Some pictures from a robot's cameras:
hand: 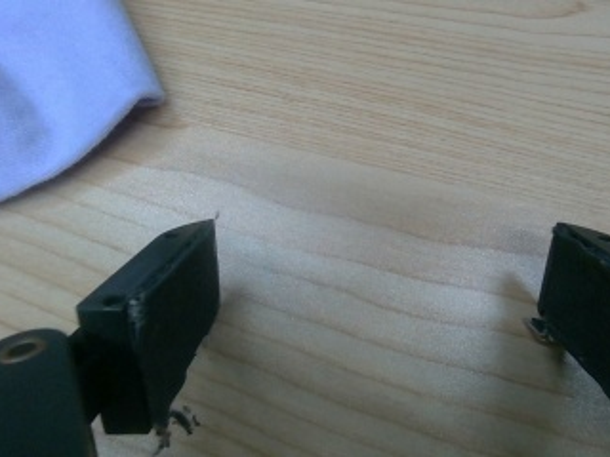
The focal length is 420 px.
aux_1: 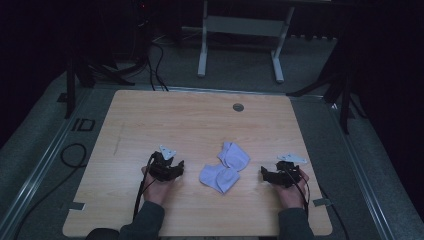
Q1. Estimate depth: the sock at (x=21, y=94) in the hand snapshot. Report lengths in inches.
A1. 5.0

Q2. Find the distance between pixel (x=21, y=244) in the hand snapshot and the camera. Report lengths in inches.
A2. 4.6

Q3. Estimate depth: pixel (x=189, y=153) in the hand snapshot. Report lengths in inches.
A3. 5.0

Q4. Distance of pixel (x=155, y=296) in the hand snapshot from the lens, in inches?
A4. 2.7

